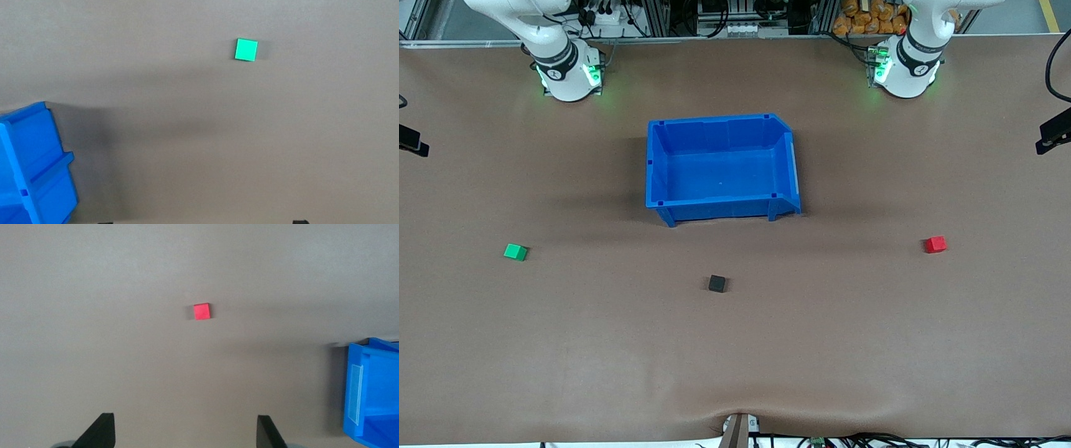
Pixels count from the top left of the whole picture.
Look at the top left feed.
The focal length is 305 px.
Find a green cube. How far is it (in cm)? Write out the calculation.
Location: (246, 50)
Edges: (234, 48), (257, 52)
Span in the image = sqrt((257 - 234)^2 + (52 - 48)^2) = 23 px
Actual span: about 4.0 cm
Distance = focal length * actual span / span in the image = 305 * 4.0 / 23 = 53.0 cm
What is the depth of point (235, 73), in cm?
58.0
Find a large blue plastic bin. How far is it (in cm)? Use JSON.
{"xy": [46, 163], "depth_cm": 58.1}
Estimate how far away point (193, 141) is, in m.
0.63
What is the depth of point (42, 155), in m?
0.57
